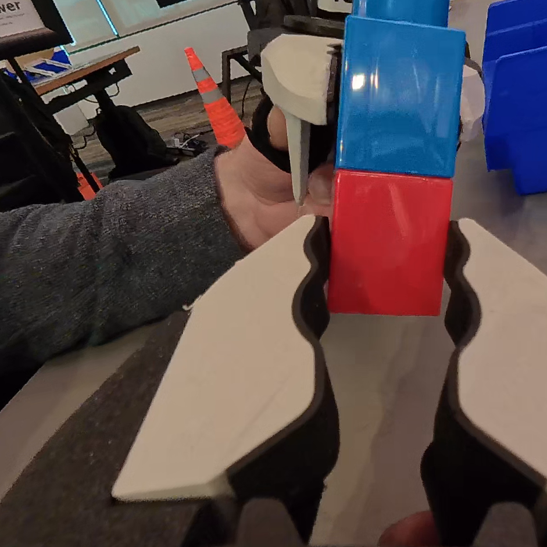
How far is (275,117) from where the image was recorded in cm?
19.0

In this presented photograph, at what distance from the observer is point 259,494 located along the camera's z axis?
0.224ft

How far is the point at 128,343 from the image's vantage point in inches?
13.77

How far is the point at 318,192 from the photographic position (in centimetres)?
22.7

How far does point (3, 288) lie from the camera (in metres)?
0.33

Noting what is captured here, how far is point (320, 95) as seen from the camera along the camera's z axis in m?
0.13
